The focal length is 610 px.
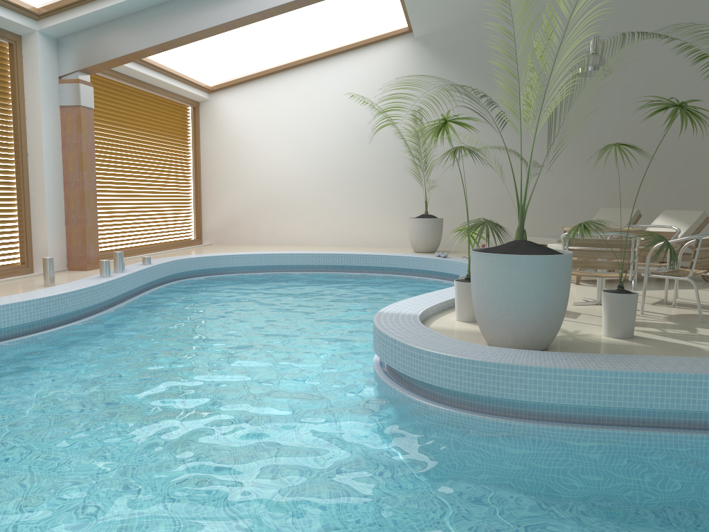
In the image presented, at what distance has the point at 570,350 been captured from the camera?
4028 millimetres

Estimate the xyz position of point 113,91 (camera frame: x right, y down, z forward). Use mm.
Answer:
(-4042, -2917, 10286)

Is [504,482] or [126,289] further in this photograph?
[126,289]

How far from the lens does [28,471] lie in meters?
2.80

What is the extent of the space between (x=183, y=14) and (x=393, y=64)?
5.41m

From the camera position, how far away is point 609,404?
10.9 ft

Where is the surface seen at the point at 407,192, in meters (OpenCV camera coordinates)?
(1.07, -1.49, 12.41)

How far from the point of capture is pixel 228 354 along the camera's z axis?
4.92m

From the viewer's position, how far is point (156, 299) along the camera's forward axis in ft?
24.9

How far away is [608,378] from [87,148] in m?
7.35

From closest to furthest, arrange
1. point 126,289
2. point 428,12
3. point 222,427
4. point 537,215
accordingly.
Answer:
point 222,427 < point 126,289 < point 428,12 < point 537,215

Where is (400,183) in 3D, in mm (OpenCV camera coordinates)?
(931, -1673, 12415)

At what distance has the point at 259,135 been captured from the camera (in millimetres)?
12808

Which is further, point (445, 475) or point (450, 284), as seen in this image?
point (450, 284)

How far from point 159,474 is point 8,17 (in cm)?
666

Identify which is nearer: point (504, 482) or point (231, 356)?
point (504, 482)

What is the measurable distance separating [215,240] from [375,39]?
531cm

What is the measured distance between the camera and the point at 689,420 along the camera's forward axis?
3.36m

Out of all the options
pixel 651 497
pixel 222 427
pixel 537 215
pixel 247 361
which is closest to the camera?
pixel 651 497

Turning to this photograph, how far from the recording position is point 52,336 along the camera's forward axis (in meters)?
5.54

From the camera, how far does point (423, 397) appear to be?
12.6 ft

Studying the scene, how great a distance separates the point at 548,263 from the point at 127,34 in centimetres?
649

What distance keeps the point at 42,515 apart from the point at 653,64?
40.0ft
